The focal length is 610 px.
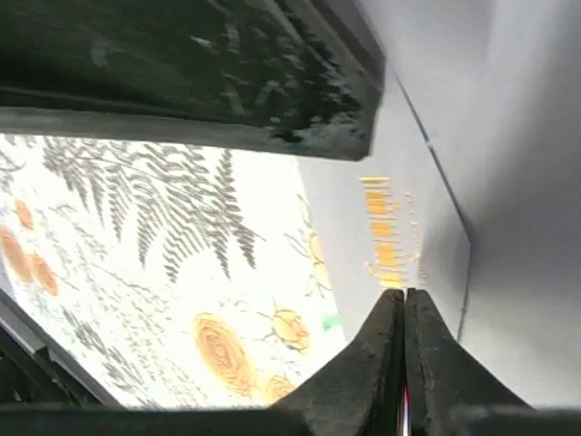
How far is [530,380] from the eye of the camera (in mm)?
145

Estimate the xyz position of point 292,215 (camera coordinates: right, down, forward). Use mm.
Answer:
(2, -1, 193)

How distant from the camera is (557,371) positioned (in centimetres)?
13.8

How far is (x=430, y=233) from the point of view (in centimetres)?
15.2

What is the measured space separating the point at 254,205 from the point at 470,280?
3.26 inches

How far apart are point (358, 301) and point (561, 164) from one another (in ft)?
0.273

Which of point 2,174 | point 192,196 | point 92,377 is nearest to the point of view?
point 192,196

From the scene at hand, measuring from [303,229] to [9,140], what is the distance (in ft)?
0.720

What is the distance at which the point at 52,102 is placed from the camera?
0.308 ft

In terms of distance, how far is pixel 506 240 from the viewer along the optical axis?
13.5 cm

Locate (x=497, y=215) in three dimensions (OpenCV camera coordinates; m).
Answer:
(0.047, -0.001, 0.135)

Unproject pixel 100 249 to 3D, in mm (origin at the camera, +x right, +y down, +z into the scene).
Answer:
(-89, 15, 316)

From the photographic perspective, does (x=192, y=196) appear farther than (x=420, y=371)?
Yes

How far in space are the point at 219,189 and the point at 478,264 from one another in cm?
10.3

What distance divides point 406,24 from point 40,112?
0.260 feet

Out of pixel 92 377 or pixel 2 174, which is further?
pixel 92 377

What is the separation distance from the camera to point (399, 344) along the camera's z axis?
108mm

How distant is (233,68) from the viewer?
0.094 meters

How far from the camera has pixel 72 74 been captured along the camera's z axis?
0.095 m

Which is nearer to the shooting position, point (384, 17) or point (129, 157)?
point (384, 17)

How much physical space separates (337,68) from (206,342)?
19.8 centimetres

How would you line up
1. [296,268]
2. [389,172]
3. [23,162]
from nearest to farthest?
1. [389,172]
2. [296,268]
3. [23,162]

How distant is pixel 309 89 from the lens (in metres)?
0.094
